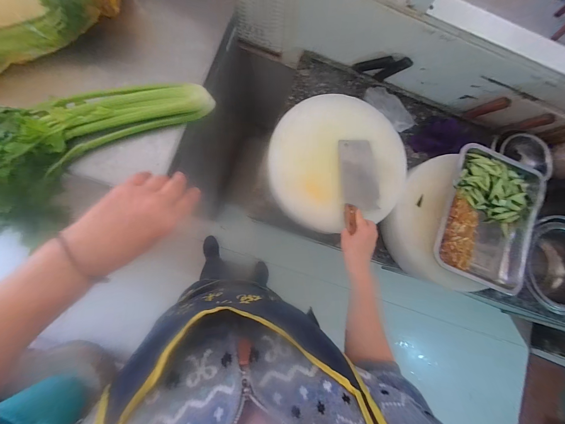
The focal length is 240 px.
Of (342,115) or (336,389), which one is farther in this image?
(342,115)

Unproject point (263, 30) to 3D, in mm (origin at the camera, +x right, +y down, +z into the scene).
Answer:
(-58, -550, 722)

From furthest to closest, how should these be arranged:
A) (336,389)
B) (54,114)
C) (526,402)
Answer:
(526,402), (54,114), (336,389)

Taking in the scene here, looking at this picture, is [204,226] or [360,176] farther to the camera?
[204,226]

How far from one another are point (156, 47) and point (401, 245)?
854mm

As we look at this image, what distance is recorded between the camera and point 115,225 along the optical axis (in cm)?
24.7

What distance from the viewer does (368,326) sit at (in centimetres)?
46.2

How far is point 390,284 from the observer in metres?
2.020

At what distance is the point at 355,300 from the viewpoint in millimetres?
486

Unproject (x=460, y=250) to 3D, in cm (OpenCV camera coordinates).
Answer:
(45.4, 9.9, 60.8)

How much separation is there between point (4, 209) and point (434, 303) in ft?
7.706

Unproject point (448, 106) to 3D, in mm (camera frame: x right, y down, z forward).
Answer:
(537, -340, 773)

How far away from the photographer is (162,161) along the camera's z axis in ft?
1.908

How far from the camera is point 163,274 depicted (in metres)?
1.248

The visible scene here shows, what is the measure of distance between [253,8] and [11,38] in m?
0.554

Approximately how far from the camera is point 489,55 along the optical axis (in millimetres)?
634

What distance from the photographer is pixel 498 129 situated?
728 millimetres

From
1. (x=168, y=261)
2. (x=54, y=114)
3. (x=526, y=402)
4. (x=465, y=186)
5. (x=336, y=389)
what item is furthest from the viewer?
(x=526, y=402)

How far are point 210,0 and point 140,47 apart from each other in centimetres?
23.0

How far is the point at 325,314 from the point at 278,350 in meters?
1.155

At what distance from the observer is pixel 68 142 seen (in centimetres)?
54.4

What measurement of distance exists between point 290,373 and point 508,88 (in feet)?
2.927

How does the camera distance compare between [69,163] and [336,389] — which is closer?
[336,389]
